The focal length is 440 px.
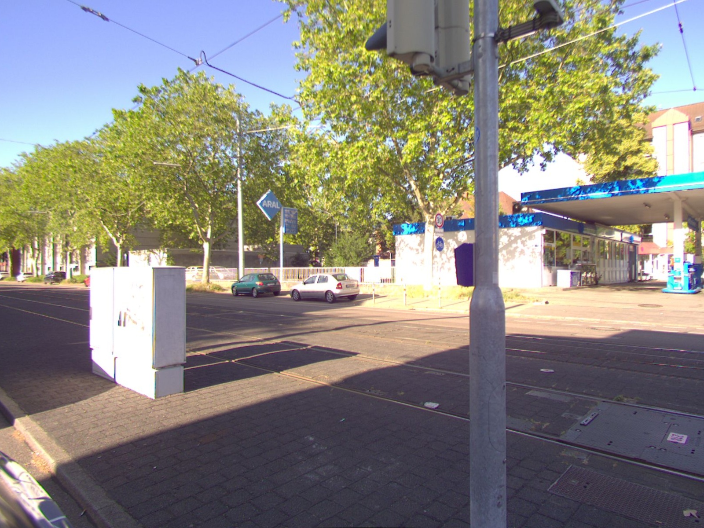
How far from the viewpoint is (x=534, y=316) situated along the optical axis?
14.7 meters

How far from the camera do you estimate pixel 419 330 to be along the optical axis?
976cm

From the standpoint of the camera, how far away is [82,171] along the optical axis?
38.6 m

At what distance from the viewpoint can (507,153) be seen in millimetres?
1889

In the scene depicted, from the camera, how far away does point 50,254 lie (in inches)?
3146

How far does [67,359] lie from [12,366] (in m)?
0.68

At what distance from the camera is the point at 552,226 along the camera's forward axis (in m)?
23.3

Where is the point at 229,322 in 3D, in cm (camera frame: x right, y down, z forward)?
(-326, 152, 1191)

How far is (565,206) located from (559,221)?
1.04m

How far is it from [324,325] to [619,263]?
32.8 meters

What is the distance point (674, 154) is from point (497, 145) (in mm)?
59427

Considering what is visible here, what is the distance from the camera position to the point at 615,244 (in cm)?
3400

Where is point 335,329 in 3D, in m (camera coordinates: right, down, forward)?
(-0.36, 1.46, 10.08)

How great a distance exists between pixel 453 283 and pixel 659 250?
113ft

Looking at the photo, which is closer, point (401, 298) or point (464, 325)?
point (464, 325)

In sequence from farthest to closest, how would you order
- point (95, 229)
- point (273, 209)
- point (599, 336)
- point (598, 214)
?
point (95, 229)
point (273, 209)
point (598, 214)
point (599, 336)

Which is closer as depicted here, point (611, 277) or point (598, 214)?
point (598, 214)

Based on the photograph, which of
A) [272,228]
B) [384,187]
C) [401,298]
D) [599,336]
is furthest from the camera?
[272,228]

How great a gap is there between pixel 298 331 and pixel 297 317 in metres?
3.21

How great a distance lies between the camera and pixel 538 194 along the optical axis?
22236 millimetres

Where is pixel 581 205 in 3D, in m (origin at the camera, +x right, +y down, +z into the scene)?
(12.38, -3.06, 23.10)

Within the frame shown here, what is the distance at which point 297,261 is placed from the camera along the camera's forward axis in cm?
5549

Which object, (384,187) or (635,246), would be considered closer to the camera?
(384,187)
